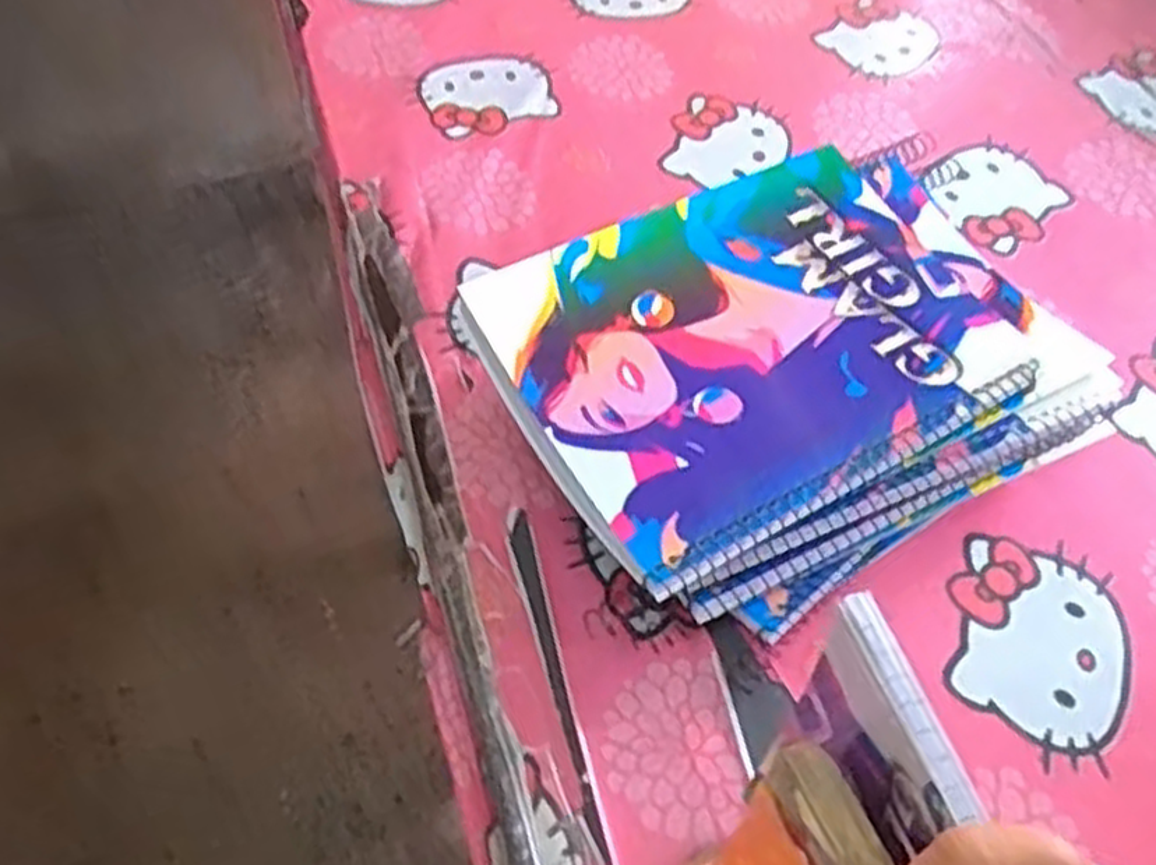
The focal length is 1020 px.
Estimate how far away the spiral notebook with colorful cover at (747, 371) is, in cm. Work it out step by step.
Opposite edges: (566, 497), (977, 260)
True size ≈ 19.1 cm
Size in pixels = sqrt((977 - 566)^2 + (497 - 260)^2) = 474 px
Depth = focal length * true size / size in pixels = 1020 * 19.1 / 474 = 41.1 cm
